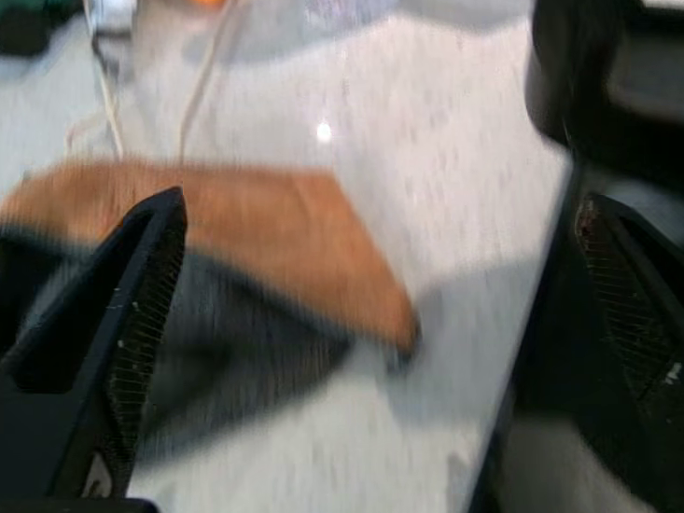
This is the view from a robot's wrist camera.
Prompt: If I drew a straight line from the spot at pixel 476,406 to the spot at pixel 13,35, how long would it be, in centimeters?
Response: The actual distance between the spot at pixel 476,406 and the spot at pixel 13,35 is close to 33.8 cm.

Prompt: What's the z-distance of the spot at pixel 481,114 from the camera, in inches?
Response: Along the camera's viewing axis, the spot at pixel 481,114 is 10.8 in out.

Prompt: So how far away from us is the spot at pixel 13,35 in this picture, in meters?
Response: Relative to the camera, the spot at pixel 13,35 sits at a depth of 0.353 m.

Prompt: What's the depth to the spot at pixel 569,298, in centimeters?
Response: Measured from the camera, the spot at pixel 569,298 is 20.3 cm away.

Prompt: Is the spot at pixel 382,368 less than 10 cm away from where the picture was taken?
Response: no

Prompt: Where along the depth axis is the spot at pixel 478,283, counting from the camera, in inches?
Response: The distance from the camera to the spot at pixel 478,283 is 8.8 in.

